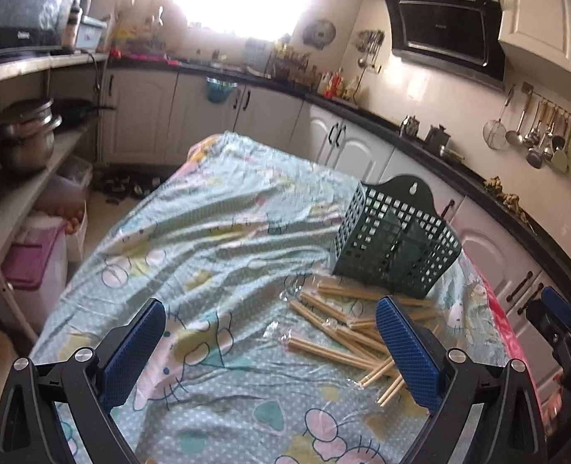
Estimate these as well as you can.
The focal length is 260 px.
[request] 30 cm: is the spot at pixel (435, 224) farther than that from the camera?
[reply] Yes.
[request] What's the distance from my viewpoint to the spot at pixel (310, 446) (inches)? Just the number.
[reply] 6.3
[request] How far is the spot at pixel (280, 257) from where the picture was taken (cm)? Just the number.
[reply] 35.2
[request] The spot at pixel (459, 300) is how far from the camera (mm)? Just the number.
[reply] 399
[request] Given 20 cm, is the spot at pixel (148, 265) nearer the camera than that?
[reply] No.
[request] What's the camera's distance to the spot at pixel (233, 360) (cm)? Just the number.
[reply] 21.0
